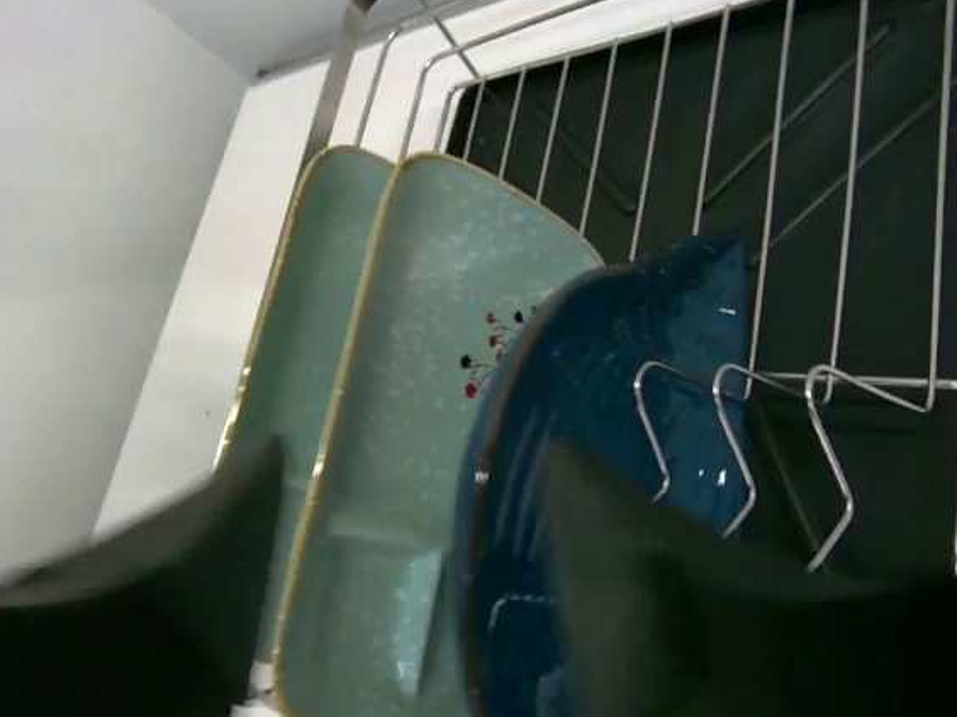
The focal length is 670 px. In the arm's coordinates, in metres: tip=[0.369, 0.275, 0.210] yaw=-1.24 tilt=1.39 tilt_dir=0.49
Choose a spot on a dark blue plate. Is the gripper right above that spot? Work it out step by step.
Dark blue plate: at (635, 346)
Where the gripper would land: (714, 563)
Error right in the image ≈ 0.018 m (measured in the arm's xy plane; from this camera angle, the point appears left of the landing spot)
Error up in the image ≈ 0.059 m
Image right, in the arm's axes = (cos(yaw), sin(yaw)) = (cos(-1.24), sin(-1.24)) = (0.325, -0.946)
Image up, in the arm's axes = (-sin(yaw), cos(yaw)) = (0.946, 0.325)
Move = error right * image right + error up * image up = 0.018 * (0.325, -0.946) + 0.059 * (0.946, 0.325) = (0.062, 0.002) m
Target = tip + move = (0.369, 0.275) + (0.062, 0.002) = (0.431, 0.277) m
Length of the move = sqrt(0.062^2 + 0.002^2) = 0.062 m
Lined up (within 0.02 m)? 0.062 >= 0.02, so no
